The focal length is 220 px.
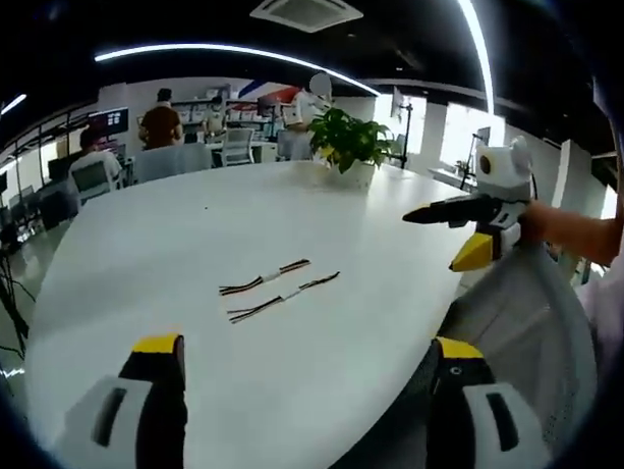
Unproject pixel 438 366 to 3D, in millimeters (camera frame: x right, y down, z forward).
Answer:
(53, 54, 65)

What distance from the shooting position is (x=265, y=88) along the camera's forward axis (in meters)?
5.333

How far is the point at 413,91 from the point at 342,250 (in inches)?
243.09

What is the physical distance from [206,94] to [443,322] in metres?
6.613

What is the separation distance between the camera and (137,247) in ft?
1.147

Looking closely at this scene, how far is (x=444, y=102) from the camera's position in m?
3.909

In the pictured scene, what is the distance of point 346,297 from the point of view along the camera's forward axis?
11.96 inches

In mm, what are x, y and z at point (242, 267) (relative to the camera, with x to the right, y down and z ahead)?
(-116, 55, 343)

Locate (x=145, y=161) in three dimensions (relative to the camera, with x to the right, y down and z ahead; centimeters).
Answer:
(-95.8, -42.6, 89.9)

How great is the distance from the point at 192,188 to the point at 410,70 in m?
5.623

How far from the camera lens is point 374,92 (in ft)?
16.556

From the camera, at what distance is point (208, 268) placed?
0.328 m

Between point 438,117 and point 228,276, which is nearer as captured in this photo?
point 228,276

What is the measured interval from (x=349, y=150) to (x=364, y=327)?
69.9 centimetres

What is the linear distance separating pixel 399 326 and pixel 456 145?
5.543 meters

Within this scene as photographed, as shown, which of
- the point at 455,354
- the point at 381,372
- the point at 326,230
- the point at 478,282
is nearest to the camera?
the point at 455,354

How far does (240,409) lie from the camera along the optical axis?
142 mm

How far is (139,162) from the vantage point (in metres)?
0.878

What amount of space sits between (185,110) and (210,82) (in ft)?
3.533

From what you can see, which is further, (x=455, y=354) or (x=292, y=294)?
(x=292, y=294)

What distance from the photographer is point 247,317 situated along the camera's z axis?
0.822ft

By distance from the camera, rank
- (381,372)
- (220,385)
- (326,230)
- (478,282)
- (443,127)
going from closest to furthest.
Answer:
(220,385) → (381,372) → (478,282) → (326,230) → (443,127)
